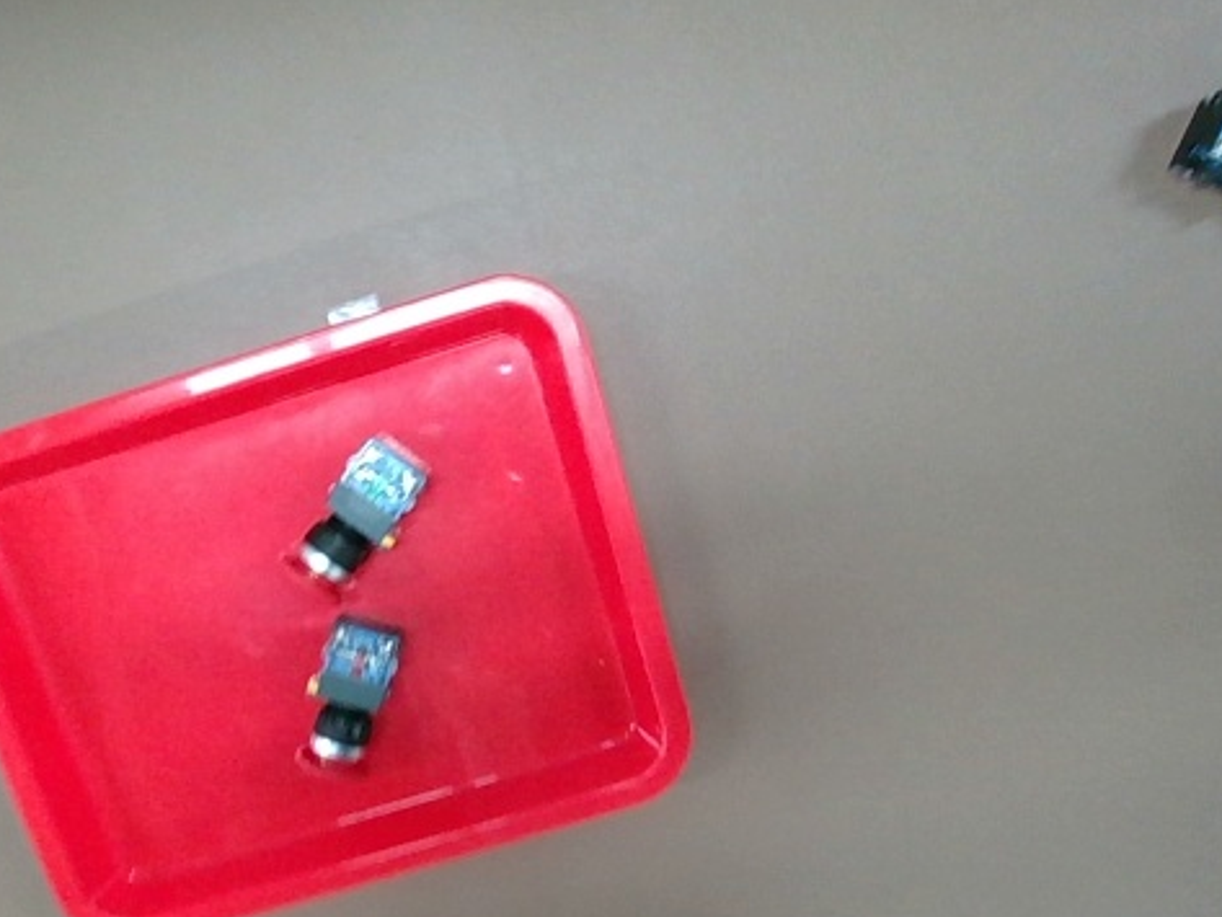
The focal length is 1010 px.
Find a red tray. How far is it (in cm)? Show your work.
Location: (102, 548)
Edges: (222, 366), (379, 875)
Size in pixels = √((379 - 222)² + (875 - 366)²) = 533 px
True size ≈ 26.1 cm
Depth = focal length · true size / size in pixels = 1010 · 26.1 / 533 = 49.5 cm
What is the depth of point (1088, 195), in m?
0.469
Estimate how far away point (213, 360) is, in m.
0.481
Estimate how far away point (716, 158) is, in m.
0.463
